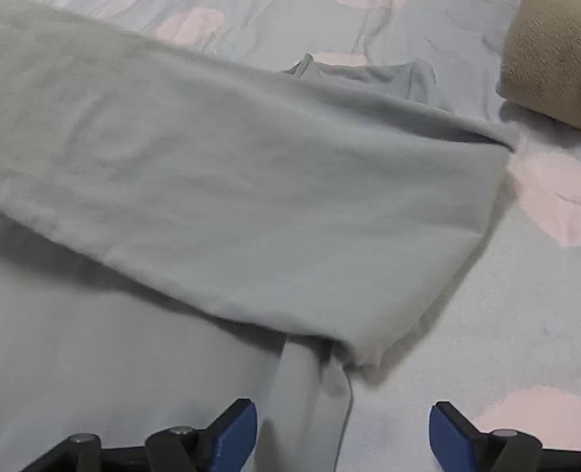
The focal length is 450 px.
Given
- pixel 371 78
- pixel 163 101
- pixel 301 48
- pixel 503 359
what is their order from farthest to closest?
pixel 301 48 → pixel 371 78 → pixel 163 101 → pixel 503 359

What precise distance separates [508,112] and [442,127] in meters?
0.097

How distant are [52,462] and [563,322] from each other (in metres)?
0.208

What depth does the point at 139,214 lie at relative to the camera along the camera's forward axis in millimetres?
202

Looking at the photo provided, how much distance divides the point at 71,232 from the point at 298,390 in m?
0.135

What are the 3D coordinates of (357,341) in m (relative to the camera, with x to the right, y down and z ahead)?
(0.028, 0.043, 0.181)

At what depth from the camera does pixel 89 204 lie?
0.678 ft

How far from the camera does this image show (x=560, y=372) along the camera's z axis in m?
0.169

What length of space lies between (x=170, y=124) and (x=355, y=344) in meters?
0.134

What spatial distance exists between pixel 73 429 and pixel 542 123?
1.074 ft

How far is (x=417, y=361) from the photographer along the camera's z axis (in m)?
0.186

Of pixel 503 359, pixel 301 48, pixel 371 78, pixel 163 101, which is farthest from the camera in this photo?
pixel 301 48

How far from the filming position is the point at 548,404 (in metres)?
0.162

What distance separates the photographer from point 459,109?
27.4 cm

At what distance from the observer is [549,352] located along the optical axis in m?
0.176

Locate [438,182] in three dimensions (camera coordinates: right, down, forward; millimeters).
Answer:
(66, -25, 196)

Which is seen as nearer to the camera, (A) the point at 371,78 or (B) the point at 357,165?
(B) the point at 357,165

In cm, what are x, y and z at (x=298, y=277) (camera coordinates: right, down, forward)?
(0.3, 1.7, 18.8)

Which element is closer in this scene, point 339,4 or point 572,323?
point 572,323

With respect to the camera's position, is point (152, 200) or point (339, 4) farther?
point (339, 4)

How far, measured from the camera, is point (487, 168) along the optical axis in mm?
199

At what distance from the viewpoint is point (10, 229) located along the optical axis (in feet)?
0.926

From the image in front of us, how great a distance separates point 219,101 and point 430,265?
126 millimetres
